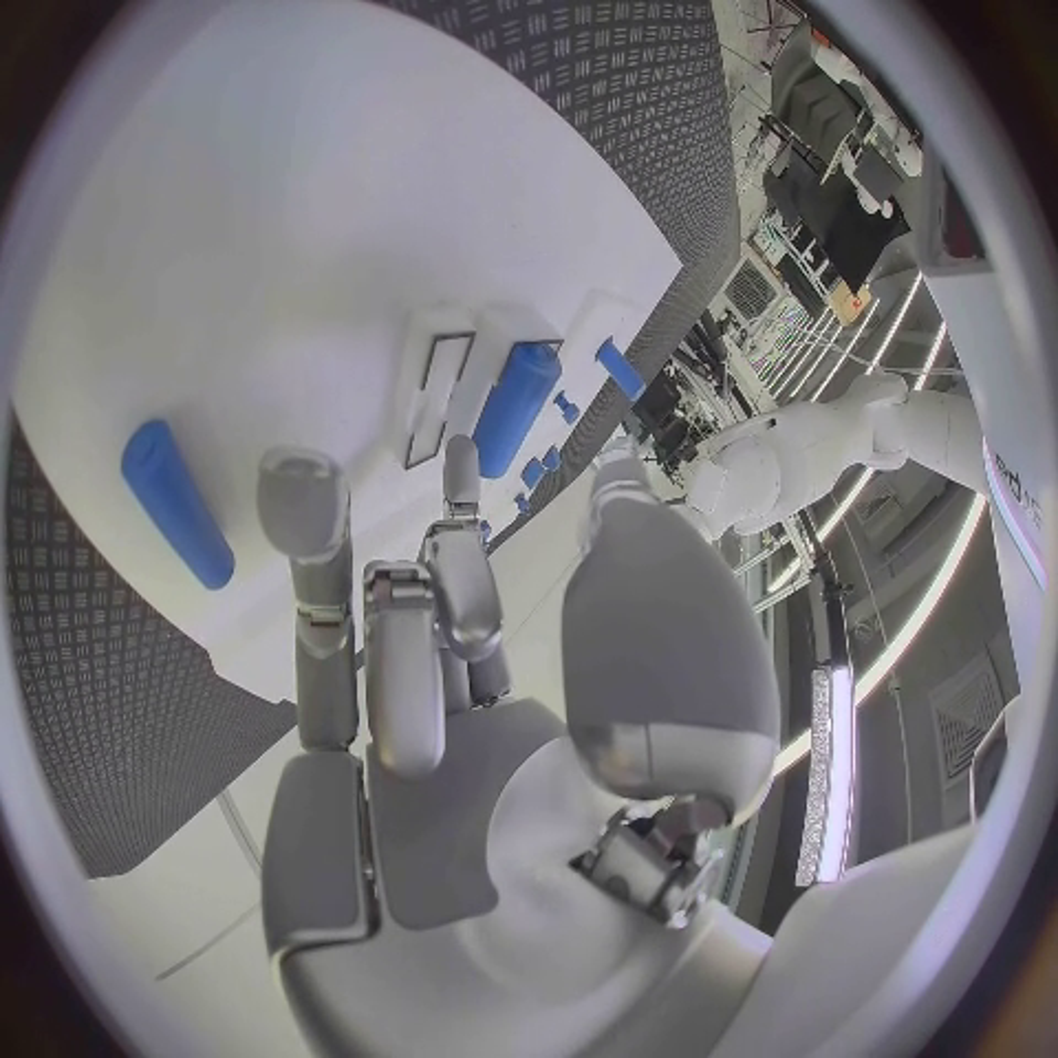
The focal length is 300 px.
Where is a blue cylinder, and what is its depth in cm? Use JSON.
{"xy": [530, 373], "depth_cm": 11.3}
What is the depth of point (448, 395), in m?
0.109
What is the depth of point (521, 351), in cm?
11.0
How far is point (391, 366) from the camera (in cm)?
9.2
